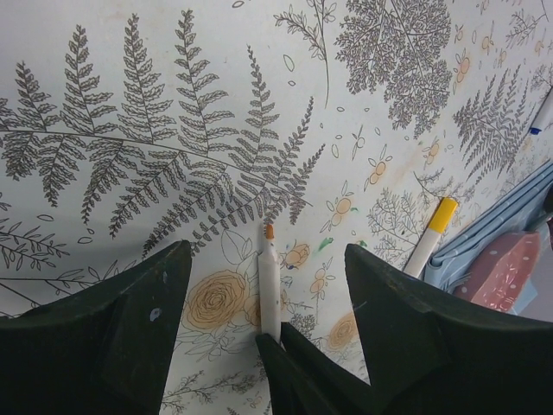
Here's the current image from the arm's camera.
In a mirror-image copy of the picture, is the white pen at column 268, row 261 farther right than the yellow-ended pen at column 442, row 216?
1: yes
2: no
1
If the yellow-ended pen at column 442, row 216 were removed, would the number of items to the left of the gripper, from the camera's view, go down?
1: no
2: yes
1
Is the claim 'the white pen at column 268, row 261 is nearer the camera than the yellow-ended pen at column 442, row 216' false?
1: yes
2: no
2
